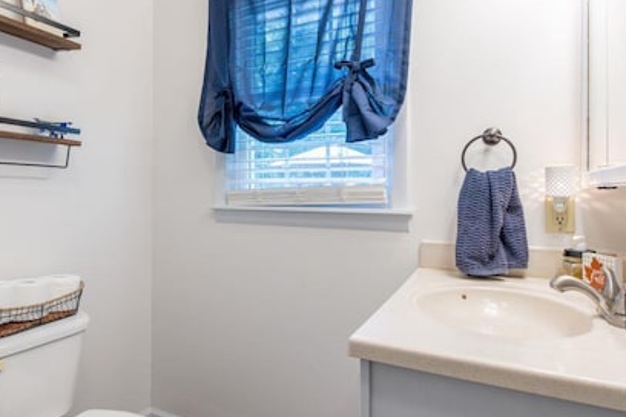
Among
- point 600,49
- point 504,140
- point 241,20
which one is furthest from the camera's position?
point 241,20

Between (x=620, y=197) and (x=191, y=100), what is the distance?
1.68m

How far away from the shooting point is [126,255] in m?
1.84

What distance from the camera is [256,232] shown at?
1752 mm

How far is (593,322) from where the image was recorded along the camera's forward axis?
990 millimetres

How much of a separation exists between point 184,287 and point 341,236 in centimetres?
83

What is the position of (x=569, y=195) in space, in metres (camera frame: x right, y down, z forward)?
(0.80, -0.04, 1.36)

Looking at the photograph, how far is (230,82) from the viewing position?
1701 millimetres

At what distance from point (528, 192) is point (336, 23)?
2.96 feet

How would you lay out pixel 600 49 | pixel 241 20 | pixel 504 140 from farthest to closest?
pixel 241 20
pixel 504 140
pixel 600 49

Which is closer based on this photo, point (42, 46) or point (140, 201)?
point (42, 46)

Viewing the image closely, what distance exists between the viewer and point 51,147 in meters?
1.47

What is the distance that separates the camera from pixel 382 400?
0.78 m

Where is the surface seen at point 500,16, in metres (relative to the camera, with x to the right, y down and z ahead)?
(0.62, -0.65, 1.41)

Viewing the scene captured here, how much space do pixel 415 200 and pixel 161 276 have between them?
1.26 meters

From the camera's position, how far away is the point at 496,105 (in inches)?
56.2

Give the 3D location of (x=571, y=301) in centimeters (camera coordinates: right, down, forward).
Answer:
(67, 24, 115)

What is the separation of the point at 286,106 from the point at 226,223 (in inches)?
23.3

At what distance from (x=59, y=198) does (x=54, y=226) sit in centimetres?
11

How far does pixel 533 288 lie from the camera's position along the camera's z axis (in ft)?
4.12

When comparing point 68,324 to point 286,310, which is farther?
point 286,310

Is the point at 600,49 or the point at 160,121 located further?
the point at 160,121

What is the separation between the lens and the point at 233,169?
180cm
